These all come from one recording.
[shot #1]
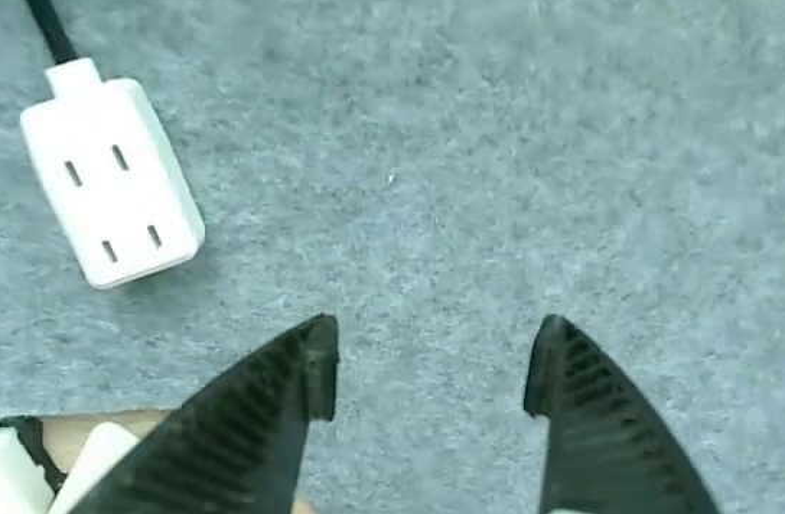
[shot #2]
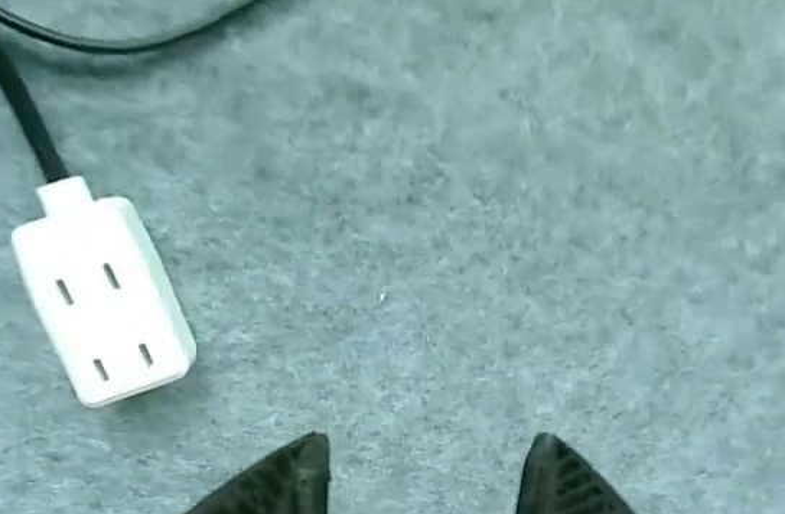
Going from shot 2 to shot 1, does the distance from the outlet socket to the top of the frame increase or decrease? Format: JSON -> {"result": "decrease"}
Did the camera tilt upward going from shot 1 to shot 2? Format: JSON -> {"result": "yes"}
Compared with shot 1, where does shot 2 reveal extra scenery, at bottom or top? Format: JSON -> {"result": "top"}
